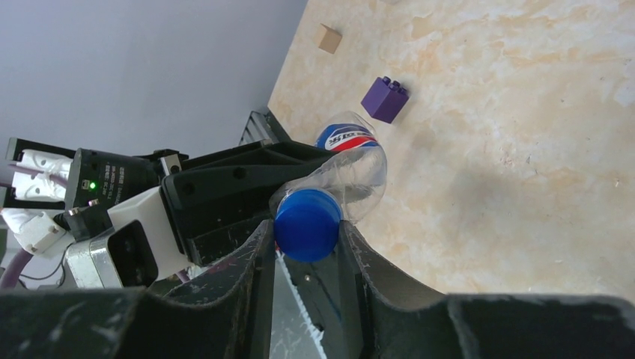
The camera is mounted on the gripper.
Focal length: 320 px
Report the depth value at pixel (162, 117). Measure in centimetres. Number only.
68.3
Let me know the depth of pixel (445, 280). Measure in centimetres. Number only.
30.7
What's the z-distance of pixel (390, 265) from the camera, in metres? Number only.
0.093
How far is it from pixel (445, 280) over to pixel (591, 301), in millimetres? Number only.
299
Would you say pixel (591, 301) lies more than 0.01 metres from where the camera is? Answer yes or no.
yes
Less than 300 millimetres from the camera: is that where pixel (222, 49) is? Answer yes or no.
no
